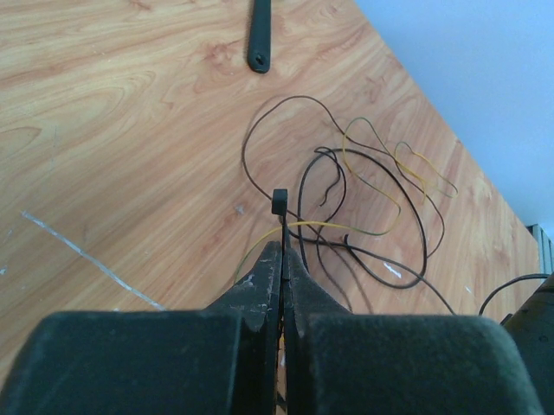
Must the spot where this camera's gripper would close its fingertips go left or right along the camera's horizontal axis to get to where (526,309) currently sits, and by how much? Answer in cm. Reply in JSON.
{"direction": "right", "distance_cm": 13.4}

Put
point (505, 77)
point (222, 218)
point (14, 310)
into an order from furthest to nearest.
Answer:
point (505, 77), point (222, 218), point (14, 310)

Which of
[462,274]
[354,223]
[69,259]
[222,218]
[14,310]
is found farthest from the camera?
[462,274]

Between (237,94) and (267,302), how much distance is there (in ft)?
0.81

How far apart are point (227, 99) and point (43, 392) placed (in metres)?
0.28

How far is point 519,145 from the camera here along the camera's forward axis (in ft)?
2.02

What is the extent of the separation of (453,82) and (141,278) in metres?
0.63

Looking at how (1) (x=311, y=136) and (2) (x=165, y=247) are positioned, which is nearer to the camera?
(2) (x=165, y=247)

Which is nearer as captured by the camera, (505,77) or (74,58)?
(74,58)

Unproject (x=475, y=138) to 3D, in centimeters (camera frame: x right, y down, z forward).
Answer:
(37.1, -13.8, 64.2)

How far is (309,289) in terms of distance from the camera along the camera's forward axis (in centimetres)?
9.3

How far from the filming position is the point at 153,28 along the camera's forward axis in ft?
0.88

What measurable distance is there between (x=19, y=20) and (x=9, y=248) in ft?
0.48

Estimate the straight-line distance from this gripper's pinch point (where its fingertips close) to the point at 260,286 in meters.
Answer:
0.05

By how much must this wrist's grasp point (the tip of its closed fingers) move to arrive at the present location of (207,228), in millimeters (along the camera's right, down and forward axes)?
(-49, -6, 77)

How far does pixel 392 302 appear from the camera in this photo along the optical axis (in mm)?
311

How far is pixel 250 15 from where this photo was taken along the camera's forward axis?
0.35 m

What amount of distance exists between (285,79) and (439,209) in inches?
10.22

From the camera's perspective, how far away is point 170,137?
0.24m

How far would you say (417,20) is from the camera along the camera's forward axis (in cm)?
57.6

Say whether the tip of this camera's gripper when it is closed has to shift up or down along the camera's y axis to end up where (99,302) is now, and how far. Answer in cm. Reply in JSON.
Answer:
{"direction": "down", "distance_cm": 2.9}

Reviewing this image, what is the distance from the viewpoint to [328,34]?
0.45m

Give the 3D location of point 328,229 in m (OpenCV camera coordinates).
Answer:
(0.041, 0.017, 0.299)

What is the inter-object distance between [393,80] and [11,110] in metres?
0.48

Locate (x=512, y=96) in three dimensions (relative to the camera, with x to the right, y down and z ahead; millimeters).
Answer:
(399, -198, 577)

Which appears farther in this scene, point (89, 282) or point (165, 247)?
point (165, 247)

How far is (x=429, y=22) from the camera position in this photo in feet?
1.87
